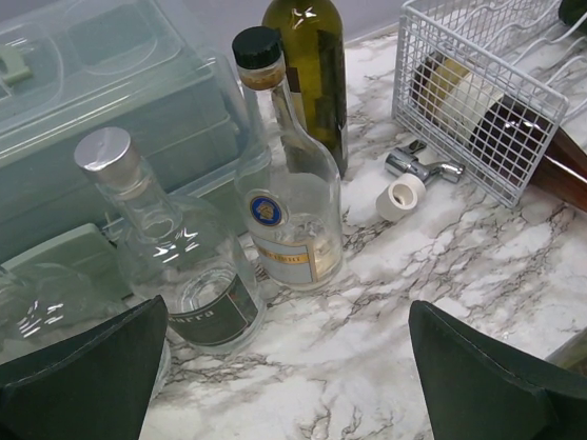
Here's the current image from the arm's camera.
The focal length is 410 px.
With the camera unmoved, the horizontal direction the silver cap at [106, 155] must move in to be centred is right.
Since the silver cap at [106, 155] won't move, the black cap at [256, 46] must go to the left in the image to meet it.
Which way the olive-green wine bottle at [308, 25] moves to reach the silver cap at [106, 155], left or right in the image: left.
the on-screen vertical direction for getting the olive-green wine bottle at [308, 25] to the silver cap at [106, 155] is down
